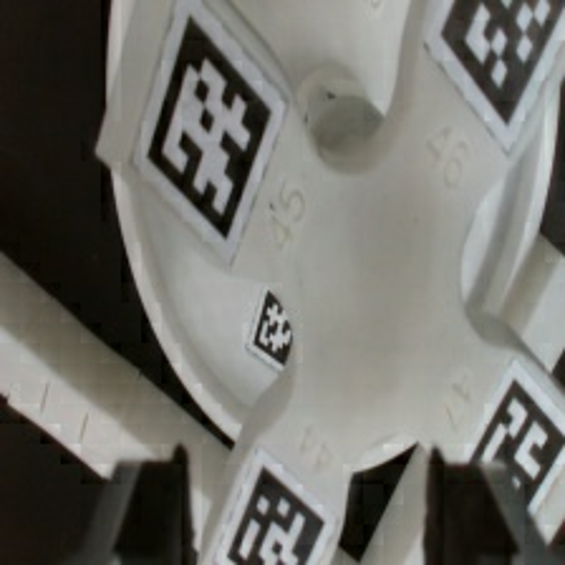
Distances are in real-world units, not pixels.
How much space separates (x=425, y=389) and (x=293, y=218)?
3.8 cm

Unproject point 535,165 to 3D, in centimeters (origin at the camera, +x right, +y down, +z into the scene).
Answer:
(11.2, -2.8, 17.9)

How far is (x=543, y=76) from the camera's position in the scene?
0.076 m

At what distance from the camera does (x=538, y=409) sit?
0.093 m

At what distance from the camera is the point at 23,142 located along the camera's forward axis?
0.186 metres

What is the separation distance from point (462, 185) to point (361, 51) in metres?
0.111

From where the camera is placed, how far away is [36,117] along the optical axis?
18.4 centimetres

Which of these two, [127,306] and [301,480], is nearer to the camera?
[301,480]

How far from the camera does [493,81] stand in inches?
3.01

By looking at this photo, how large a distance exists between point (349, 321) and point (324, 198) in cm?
1.7

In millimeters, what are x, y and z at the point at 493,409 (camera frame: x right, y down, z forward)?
(48, 17, 92)

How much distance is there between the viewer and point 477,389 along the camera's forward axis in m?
0.091

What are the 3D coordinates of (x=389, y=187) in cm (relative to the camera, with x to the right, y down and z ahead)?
(2.1, -1.0, 8.1)

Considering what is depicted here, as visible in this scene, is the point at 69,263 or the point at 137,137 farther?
the point at 69,263

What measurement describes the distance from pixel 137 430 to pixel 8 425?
8.1cm

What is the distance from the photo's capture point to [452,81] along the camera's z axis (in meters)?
0.077

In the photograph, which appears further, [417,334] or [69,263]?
[69,263]

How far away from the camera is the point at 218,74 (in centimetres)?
7.6

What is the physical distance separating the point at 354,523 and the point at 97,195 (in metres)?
0.167

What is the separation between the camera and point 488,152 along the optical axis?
79 mm

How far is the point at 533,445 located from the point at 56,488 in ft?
0.759
